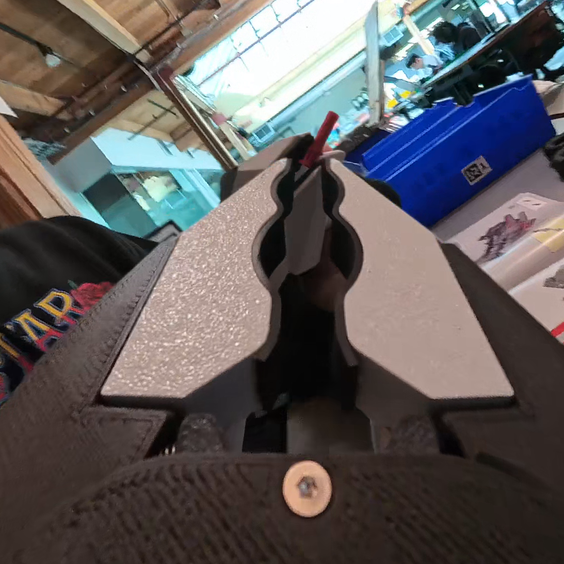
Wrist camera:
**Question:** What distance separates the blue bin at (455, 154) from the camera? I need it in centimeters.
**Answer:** Around 59.5 cm.

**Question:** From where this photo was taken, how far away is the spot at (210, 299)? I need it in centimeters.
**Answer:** Maybe 8.3 cm.

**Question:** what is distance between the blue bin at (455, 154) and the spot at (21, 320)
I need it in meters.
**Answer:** Around 0.571 m.

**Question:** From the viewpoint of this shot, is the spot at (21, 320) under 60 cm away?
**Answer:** Yes.

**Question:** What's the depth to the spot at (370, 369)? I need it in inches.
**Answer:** The camera is 2.8 in from the spot at (370, 369).

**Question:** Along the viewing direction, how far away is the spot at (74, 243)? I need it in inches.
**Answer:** Roughly 16.2 in.

